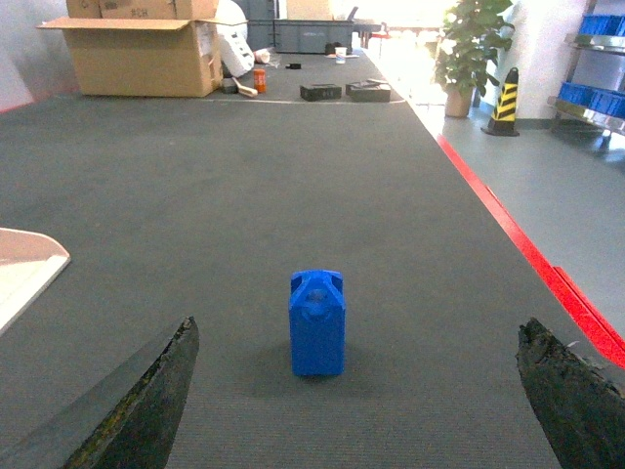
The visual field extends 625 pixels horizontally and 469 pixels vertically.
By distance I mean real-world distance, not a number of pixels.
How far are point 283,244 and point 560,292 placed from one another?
0.350m

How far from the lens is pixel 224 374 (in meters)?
0.347

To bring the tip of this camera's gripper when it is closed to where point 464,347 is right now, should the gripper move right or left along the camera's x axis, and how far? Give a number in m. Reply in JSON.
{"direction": "right", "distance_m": 0.134}

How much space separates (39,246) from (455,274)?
0.531 meters

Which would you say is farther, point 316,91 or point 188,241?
point 316,91

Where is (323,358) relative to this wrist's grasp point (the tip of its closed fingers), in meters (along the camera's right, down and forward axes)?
(-0.004, 0.076, 0.229)

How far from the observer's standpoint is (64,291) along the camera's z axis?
0.453 m

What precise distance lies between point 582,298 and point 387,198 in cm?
33.8

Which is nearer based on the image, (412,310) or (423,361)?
(423,361)

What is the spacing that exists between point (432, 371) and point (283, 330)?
0.148 m

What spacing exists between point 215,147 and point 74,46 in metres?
0.892

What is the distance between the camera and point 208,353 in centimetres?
37.0

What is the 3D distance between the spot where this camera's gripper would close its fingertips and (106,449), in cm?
5.9

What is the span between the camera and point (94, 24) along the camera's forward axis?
126.5cm

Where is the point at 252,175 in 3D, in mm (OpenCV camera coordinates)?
(-131, -134, 782)

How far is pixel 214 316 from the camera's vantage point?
41.8 centimetres

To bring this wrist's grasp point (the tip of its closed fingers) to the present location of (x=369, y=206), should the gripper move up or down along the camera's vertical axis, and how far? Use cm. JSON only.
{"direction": "up", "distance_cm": 8.3}

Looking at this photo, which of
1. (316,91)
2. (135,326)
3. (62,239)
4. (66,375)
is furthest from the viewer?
(316,91)

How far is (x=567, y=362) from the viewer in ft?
0.272

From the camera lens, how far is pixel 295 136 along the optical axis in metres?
1.012

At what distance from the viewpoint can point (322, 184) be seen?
29.43 inches

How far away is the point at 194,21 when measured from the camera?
4.317 feet

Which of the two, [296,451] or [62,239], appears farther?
[62,239]

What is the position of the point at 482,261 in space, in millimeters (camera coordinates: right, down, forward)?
(219, 26, 515)

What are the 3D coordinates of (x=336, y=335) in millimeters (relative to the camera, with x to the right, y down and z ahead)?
(15, 76, 318)

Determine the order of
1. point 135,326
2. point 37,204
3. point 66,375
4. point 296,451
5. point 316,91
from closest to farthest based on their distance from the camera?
1. point 296,451
2. point 66,375
3. point 135,326
4. point 37,204
5. point 316,91

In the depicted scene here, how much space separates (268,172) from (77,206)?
0.344 metres
